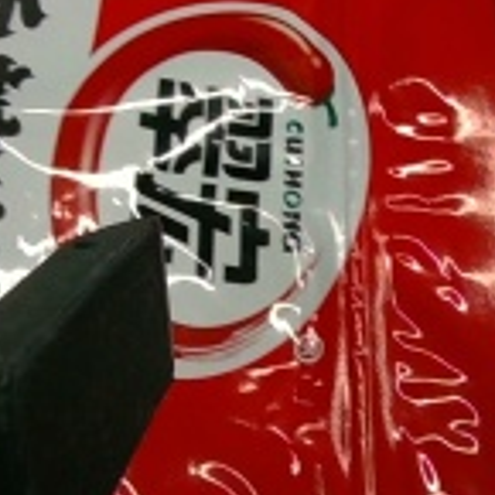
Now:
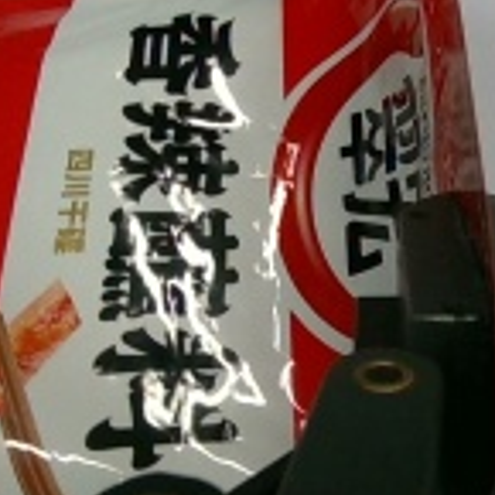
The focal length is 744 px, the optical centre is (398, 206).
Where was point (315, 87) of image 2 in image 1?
moved
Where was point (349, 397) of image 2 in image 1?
on the gripper
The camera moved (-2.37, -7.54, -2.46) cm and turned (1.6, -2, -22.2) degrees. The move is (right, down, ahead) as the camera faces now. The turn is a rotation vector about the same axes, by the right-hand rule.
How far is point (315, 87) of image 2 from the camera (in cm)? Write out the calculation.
Same point in image 1: it moved, so can't triangulate
Estimated depth ≈ 18.2 cm
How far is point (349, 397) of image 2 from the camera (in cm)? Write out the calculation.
Same point in image 1: it moves with the camera, so can't triangulate
Estimated depth ≈ 7.0 cm
